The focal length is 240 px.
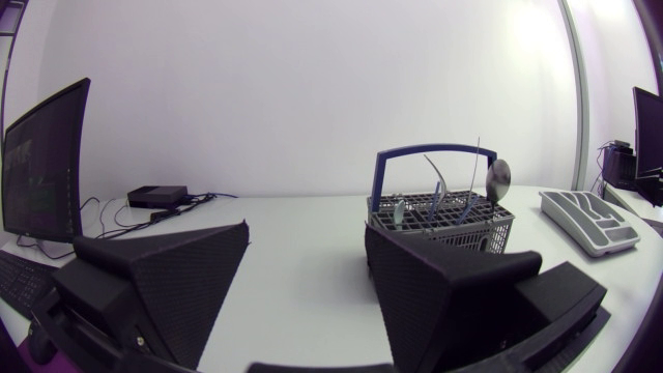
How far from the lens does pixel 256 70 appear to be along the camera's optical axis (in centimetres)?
73.4

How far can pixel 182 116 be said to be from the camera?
76.6 cm

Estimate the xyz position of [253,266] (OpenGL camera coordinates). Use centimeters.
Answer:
(-12.7, -18.2, -39.7)

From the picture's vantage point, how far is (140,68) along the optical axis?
72.2cm

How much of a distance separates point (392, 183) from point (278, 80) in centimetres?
53.4

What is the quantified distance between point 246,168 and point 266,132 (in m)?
0.150

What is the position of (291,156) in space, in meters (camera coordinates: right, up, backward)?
(-0.103, 0.041, -0.792)

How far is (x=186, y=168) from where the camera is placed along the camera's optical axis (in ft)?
2.642

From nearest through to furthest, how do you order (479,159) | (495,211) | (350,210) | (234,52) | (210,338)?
(210,338), (495,211), (350,210), (234,52), (479,159)

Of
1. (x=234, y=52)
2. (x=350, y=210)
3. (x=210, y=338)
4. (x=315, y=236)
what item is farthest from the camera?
(x=234, y=52)

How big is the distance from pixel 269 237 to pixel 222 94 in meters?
0.535

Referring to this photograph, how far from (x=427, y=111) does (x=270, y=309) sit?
76.5cm

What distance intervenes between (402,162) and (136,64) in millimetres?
1189

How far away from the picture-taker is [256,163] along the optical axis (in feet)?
2.615

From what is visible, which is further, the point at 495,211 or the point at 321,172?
the point at 321,172

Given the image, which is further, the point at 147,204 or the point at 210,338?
the point at 147,204

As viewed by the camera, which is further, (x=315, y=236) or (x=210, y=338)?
(x=315, y=236)

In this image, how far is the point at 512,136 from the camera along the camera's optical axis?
0.765 m

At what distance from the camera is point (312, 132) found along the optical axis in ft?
2.542

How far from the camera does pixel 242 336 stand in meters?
0.232

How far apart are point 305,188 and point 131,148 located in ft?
2.655

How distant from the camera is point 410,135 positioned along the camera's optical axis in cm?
77.5

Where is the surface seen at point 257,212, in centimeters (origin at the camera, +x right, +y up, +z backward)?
(-19.0, -12.9, -66.8)
